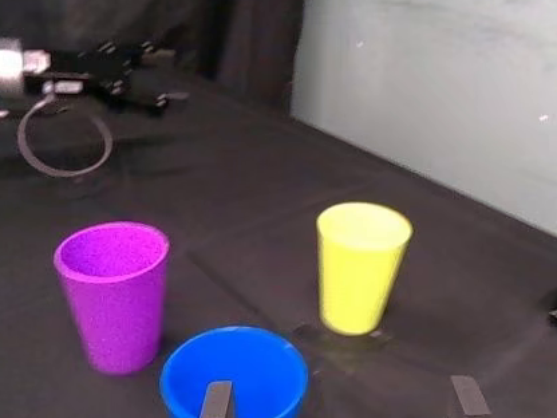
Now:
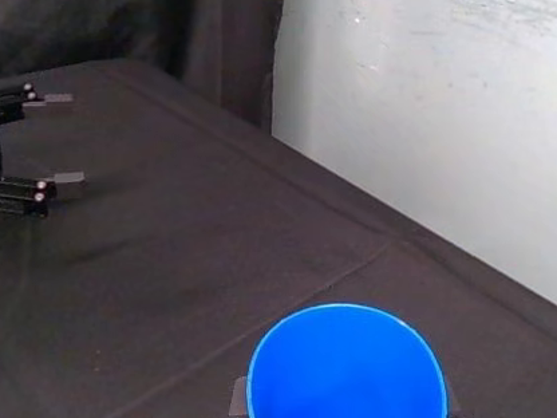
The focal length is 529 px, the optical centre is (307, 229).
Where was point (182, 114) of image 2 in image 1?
[225, 101]
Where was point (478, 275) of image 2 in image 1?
[451, 193]
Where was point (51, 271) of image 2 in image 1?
[147, 177]
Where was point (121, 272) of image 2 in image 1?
[197, 180]
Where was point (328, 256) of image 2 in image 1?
[344, 179]
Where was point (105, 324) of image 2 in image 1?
[191, 203]
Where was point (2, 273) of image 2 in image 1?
[112, 176]
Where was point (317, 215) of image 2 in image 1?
[334, 159]
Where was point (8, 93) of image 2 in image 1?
[135, 46]
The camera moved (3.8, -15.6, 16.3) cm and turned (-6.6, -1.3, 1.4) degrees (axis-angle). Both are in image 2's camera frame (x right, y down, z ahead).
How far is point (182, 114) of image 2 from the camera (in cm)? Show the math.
Match in image 1: (225, 101)
Lens distortion: small
With the camera's turn undone = (225, 101) rotated by (6.6, 1.3, -1.4) degrees = (231, 37)
Disparity in y = 37 - 114 = -77 px
Pixels from centre = 37 - 229 = -192 px
Depth = (focal length * move down - pixels from centre * move ahead) / disparity = (529 * (-15.6) - (-192) * 16.3) / (-77) = (-8252.4 - (-3129.6)) / (-77) = -5122.8 / (-77) = 66.5 cm
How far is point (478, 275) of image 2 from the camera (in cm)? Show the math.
Match in image 1: (451, 193)
Lens distortion: small
With the camera's turn undone = (451, 193) rotated by (6.6, 1.3, -1.4) degrees = (465, 127)
Disparity in y = 127 - 275 = -148 px
Pixels from centre = 127 - 229 = -102 px
Depth = (focal length * move down - pixels from centre * move ahead) / disparity = (529 * (-15.6) - (-102) * 16.3) / (-148) = (-8252.4 - (-1662.6)) / (-148) = -6589.8 / (-148) = 44.5 cm
